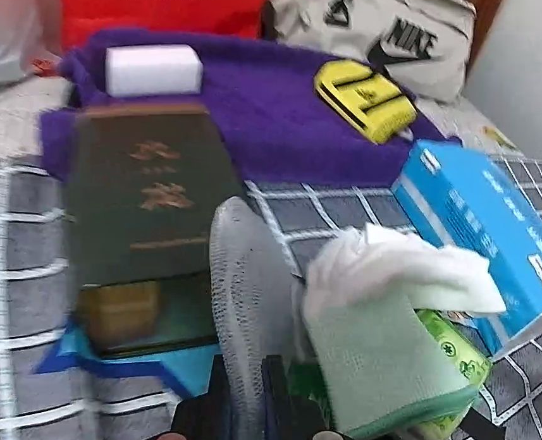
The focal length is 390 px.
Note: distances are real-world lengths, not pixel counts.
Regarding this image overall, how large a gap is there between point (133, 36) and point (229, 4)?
0.366 ft

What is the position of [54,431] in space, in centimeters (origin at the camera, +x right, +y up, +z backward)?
(-9.1, -8.7, -12.7)

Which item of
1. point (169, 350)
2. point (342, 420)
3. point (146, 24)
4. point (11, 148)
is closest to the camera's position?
point (342, 420)

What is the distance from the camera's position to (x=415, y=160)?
28.2cm

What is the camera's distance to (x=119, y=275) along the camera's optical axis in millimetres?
127

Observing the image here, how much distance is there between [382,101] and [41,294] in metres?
0.335

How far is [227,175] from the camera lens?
0.178 meters

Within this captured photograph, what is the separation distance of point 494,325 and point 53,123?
11.63 inches

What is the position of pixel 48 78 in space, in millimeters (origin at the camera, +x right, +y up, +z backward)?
(-219, 150, -327)

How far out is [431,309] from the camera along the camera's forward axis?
7.63 inches

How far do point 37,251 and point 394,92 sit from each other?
0.349m

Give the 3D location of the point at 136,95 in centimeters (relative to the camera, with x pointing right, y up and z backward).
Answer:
(-11.5, 11.3, -31.7)

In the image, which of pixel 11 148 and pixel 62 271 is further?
pixel 11 148

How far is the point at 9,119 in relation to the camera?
10.64 inches

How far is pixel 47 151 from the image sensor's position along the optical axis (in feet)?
0.641

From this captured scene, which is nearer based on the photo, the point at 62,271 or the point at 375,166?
the point at 62,271

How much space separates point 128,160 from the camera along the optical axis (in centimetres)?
16.7

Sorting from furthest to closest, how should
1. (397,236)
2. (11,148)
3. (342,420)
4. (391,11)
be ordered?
(391,11) → (11,148) → (397,236) → (342,420)

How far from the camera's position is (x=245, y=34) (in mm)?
422

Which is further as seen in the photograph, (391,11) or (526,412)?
(391,11)

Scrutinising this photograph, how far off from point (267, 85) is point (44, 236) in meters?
0.275

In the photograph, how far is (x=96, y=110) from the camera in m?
0.193

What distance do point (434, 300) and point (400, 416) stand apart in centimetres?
7.1
